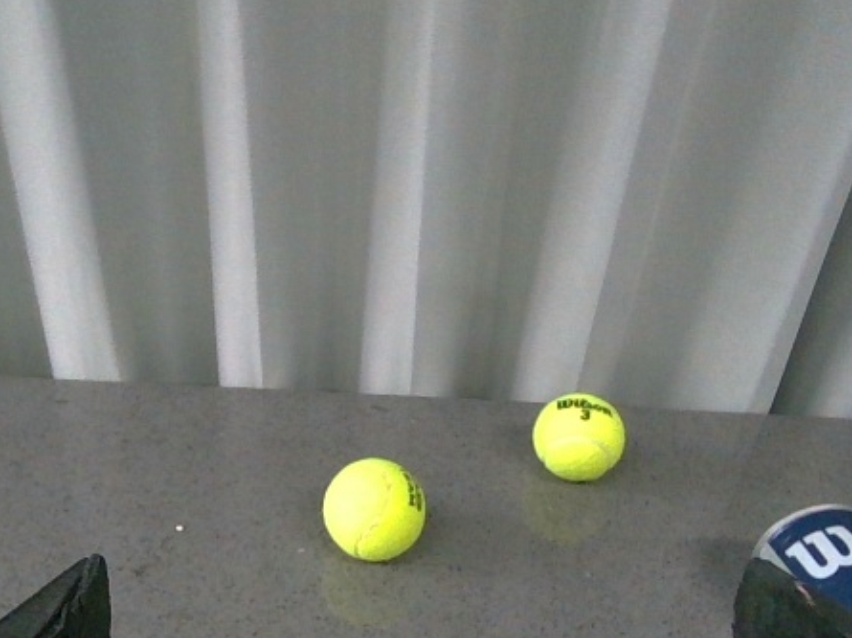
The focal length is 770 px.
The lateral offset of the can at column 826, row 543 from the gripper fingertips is 23.5 cm right.
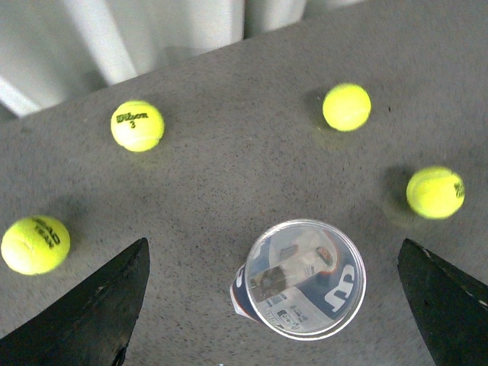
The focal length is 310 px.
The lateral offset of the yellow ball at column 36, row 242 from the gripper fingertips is 24.0 cm left.
